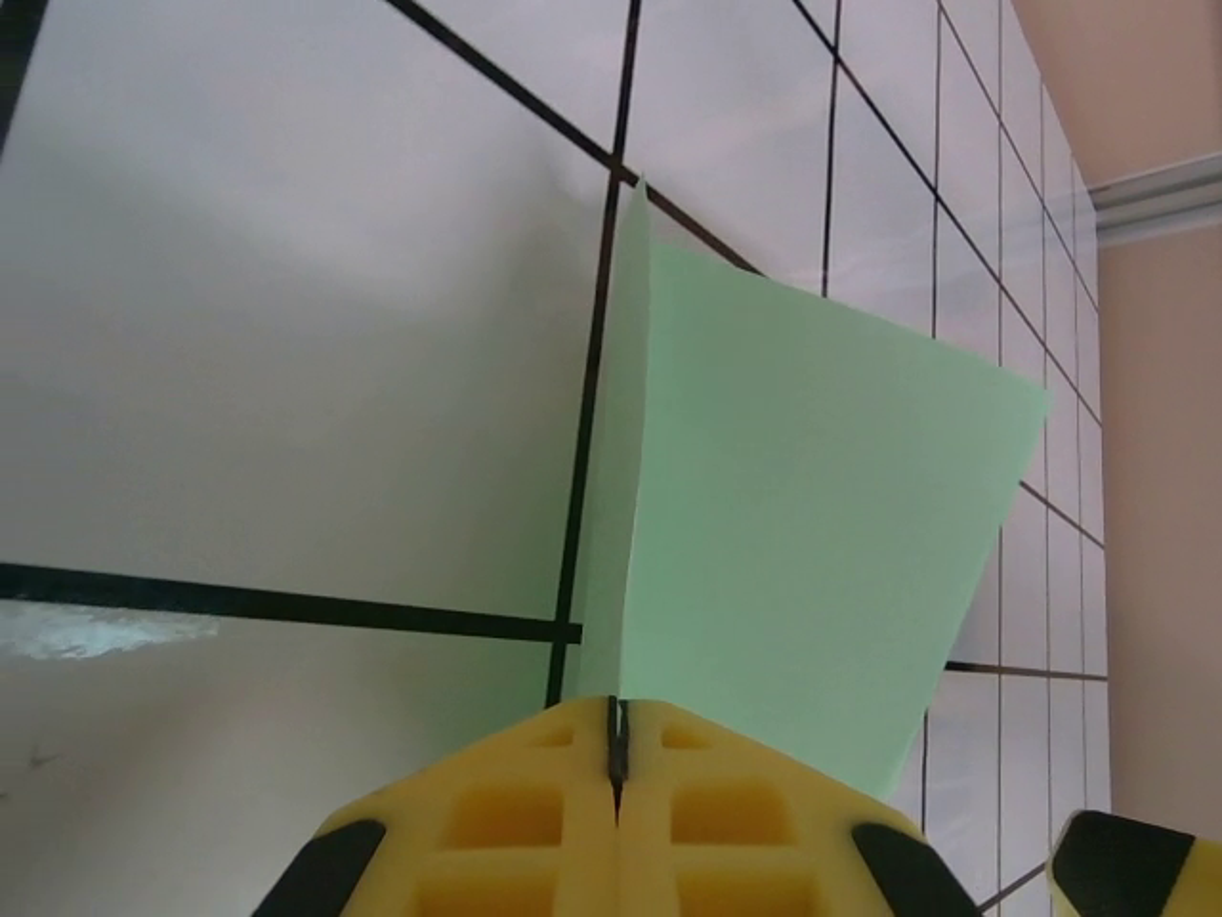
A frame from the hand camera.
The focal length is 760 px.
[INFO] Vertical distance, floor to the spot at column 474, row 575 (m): 0.000
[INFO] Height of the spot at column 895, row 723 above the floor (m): 0.015
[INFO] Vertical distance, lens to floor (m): 0.105
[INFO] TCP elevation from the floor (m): 0.042
